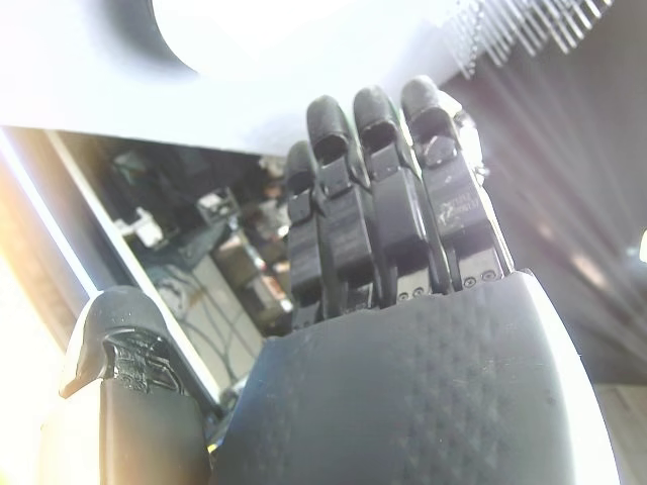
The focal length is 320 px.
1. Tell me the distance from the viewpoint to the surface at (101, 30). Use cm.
22.2
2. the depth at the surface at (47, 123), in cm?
26.8
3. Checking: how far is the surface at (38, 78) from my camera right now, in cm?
22.6
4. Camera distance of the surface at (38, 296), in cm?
45.0
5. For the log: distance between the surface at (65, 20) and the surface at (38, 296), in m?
0.428
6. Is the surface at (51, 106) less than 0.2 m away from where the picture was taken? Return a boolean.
false
